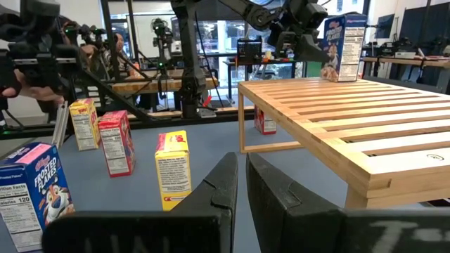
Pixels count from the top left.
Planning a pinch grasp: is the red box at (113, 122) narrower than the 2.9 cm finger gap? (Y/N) N
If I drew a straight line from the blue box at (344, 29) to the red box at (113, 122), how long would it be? 46.7 cm
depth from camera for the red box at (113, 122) 43.4 cm
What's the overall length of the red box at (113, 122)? 13.1 cm
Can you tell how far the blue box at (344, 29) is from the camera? 41.9 cm
